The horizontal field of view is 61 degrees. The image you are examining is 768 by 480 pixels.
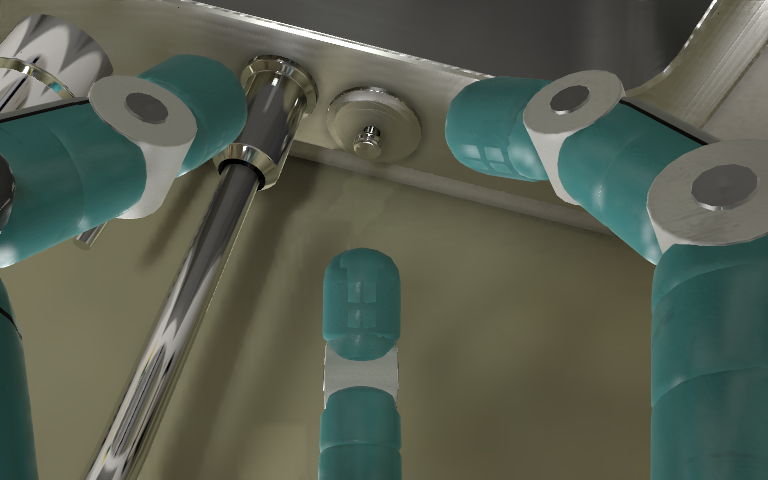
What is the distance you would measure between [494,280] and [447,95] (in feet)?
0.445

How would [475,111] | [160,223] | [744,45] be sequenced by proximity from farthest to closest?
[160,223], [744,45], [475,111]

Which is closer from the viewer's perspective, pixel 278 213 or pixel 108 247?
pixel 108 247

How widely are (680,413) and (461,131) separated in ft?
0.229

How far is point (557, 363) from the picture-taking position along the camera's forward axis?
17.04 inches

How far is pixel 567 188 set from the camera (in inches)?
4.00

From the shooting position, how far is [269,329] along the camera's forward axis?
1.367ft

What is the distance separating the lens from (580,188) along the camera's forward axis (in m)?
0.097

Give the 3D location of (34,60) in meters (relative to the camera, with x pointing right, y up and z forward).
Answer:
(-0.081, 0.042, 0.150)

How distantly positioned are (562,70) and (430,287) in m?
0.168

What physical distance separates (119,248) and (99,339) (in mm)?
67

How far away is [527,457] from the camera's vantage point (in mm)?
394

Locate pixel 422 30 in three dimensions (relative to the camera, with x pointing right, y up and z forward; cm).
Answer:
(2.5, 13.5, 41.6)

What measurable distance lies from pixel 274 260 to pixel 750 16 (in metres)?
0.316

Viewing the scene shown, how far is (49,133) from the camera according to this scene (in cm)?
8.3

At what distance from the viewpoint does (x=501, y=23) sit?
0.429m

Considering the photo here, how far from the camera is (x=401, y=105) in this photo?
42.7 centimetres

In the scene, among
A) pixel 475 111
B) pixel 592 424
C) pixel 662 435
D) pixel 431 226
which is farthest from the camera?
pixel 431 226

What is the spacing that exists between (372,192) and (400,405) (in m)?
0.167

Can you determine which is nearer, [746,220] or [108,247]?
[746,220]

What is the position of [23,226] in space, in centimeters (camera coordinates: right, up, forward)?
(-4.3, 0.2, 7.8)

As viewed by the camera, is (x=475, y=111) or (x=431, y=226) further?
(x=431, y=226)

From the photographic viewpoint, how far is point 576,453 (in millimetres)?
400
